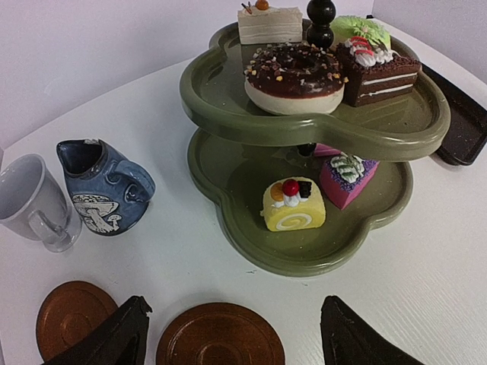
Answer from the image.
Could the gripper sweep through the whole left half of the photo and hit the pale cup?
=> yes
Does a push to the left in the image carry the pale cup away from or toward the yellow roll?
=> away from
